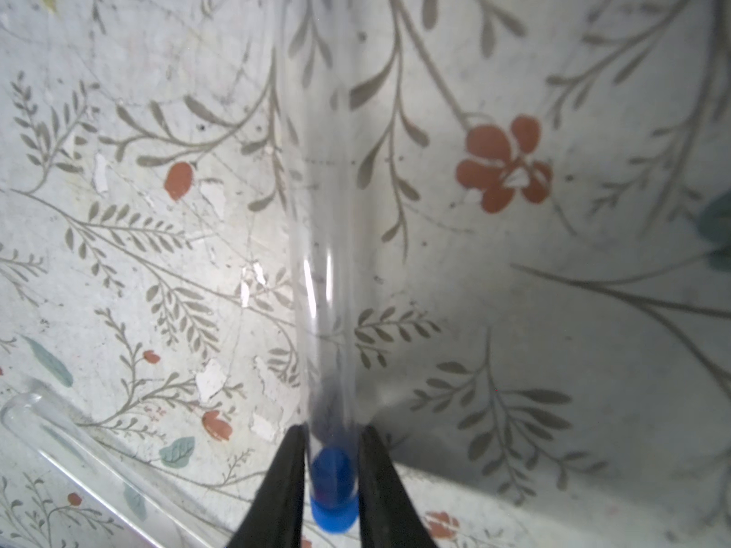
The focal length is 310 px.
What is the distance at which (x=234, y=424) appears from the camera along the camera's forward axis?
10.4cm

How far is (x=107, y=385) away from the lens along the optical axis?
0.355 feet

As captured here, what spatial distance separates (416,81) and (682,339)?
7.8cm

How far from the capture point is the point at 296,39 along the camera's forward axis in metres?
0.064

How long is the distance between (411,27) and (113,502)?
0.205m

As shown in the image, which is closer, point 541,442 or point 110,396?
point 541,442

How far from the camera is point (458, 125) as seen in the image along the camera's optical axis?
0.066 m

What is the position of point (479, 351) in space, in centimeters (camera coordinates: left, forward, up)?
(-2.8, 8.2, -1.9)

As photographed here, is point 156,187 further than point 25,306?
No

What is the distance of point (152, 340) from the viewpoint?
9.7cm

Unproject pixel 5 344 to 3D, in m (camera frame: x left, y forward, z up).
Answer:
(0.147, 0.110, -0.027)

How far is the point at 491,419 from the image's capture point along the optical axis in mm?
89

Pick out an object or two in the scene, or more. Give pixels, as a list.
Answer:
- capped tube (321, 238)

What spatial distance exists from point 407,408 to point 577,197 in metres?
0.065

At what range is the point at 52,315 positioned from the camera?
0.101m

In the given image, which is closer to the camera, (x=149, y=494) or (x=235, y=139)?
(x=235, y=139)

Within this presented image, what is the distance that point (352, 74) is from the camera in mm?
65

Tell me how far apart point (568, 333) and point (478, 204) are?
0.036 meters
